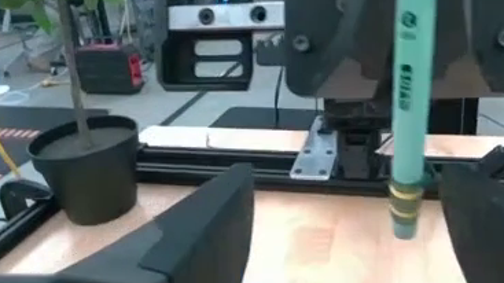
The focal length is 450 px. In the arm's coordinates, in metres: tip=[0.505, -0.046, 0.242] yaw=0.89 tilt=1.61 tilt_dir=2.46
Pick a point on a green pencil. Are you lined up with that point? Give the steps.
Green pencil: pixel (411, 35)
Spot straight below the gripper: (350, 184)
Error right in the image ≈ 0.010 m
Error up in the image ≈ -0.016 m (as if seen from straight overhead; perspective puts the point's pixel above the landing spot)
Image right, in the arm's axes = (cos(yaw), sin(yaw)) = (cos(0.89), sin(0.89)) = (0.629, 0.777)
Image up, in the arm's axes = (-sin(yaw), cos(yaw)) = (-0.777, 0.629)
Move = error right × image right + error up × image up = 0.010 × (0.629, 0.777) + (-0.016) × (-0.777, 0.629) = (0.019, -0.002) m
Goal = tip + move = (0.505, -0.046) + (0.019, -0.002) = (0.524, -0.048) m
Length of the move = √(0.019² + (-0.002)²) = 0.019 m
Lined up (within 0.02 m)? 0.019 < 0.02, so yes
